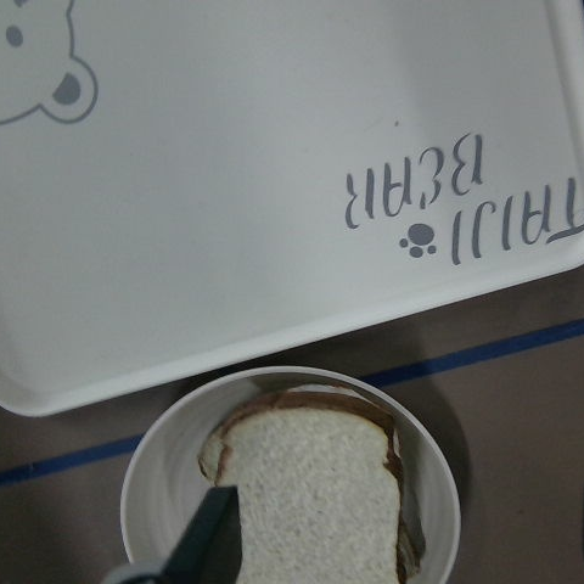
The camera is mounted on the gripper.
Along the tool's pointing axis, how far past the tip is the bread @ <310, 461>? Approx. 13.7 cm
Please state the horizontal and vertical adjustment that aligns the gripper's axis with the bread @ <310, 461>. Left 4.2 cm, down 4.5 cm
